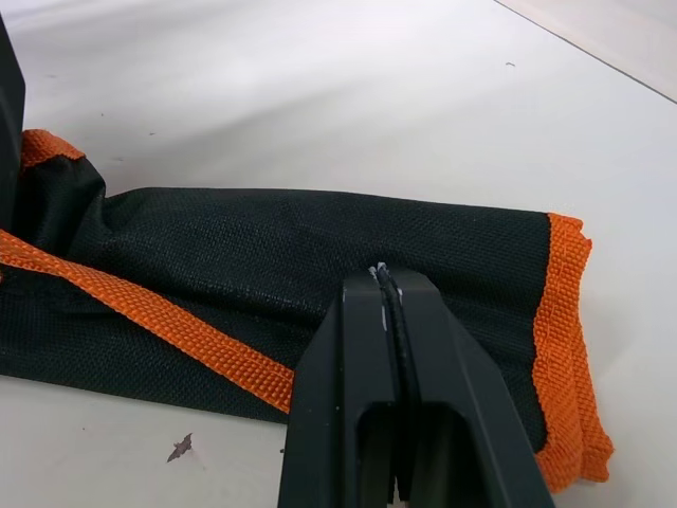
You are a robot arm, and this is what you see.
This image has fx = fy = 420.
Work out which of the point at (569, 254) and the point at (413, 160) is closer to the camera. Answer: the point at (569, 254)
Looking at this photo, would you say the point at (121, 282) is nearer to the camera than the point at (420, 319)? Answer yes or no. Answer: no
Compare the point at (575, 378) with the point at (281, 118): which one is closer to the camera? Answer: the point at (575, 378)
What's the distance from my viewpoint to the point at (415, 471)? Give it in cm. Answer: roughly 6 cm
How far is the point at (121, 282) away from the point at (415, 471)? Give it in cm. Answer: roughly 8 cm
